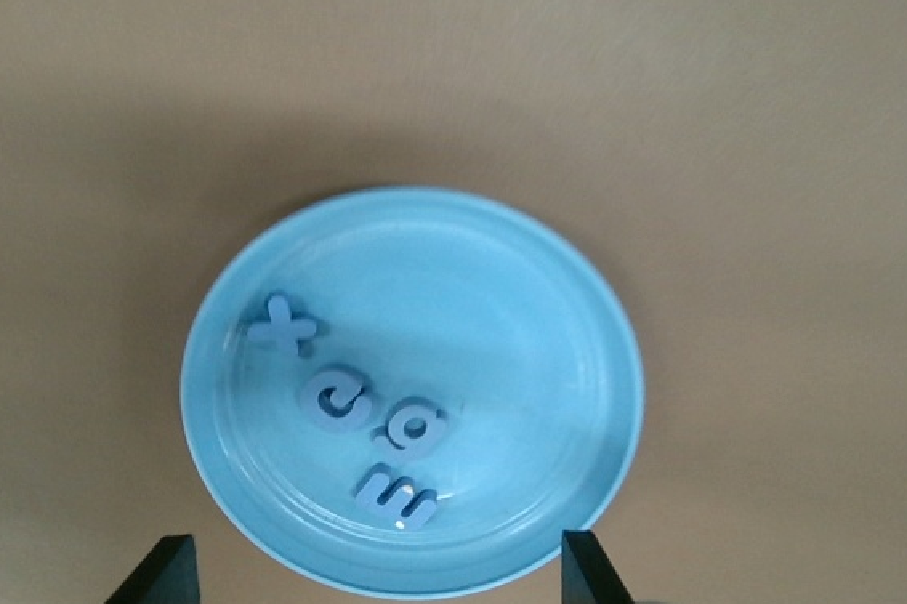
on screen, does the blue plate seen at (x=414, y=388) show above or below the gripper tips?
The blue plate seen at (x=414, y=388) appears above the gripper tips in the shot.
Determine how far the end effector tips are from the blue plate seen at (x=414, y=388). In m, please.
Something like 0.124 m.
